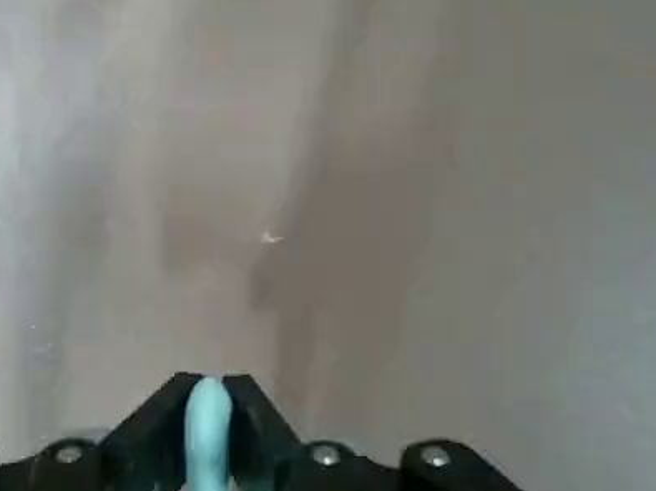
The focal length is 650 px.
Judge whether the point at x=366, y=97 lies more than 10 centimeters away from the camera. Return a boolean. true
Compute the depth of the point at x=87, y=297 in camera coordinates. 19.3 centimeters
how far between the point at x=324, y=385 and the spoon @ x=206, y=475 8.1 centimeters
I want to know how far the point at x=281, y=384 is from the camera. 20.8 centimeters
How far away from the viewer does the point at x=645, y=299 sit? 21.4 centimeters
